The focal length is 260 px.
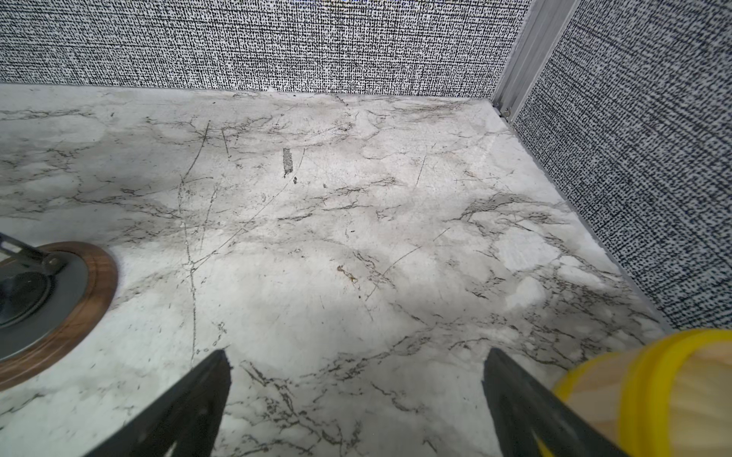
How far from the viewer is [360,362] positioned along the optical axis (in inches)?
6.43

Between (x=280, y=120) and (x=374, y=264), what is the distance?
22.4 cm

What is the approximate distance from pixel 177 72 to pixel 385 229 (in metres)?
0.39

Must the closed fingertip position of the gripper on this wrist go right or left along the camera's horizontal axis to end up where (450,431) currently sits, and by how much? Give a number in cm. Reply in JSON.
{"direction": "right", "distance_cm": 5.2}

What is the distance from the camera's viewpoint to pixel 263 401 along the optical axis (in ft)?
0.48

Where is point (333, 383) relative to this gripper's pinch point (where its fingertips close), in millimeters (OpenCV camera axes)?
(-15, 41, 60)

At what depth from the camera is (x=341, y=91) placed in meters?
0.42

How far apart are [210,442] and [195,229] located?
0.17 m

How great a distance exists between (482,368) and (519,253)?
0.351 feet

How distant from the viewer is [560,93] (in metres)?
0.36

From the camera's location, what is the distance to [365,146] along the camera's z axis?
12.03 inches

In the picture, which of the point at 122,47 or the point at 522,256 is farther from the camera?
the point at 122,47

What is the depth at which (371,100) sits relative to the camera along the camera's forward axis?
1.234 feet

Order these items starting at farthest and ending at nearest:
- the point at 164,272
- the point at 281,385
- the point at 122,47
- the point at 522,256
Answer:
the point at 122,47, the point at 522,256, the point at 164,272, the point at 281,385

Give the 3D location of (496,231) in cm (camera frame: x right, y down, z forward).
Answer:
(13.0, 0.9, 23.9)

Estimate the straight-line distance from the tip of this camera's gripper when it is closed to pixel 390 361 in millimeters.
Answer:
80

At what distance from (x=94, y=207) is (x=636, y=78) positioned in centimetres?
54.7

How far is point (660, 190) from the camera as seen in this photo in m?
0.26

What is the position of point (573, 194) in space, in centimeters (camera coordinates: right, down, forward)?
(29.3, -3.4, 34.4)

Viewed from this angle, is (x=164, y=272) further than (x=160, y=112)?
No

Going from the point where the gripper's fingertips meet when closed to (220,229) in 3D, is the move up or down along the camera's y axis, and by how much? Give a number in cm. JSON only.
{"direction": "up", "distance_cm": 4.5}

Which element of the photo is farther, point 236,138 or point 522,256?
point 236,138

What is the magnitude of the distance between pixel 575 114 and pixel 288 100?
1.276 ft

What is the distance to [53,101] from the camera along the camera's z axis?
32.4cm

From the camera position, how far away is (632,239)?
27.8 centimetres

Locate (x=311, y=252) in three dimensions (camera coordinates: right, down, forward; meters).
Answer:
(-0.037, 0.024, 0.210)

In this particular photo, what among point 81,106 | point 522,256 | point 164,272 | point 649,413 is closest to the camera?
point 649,413
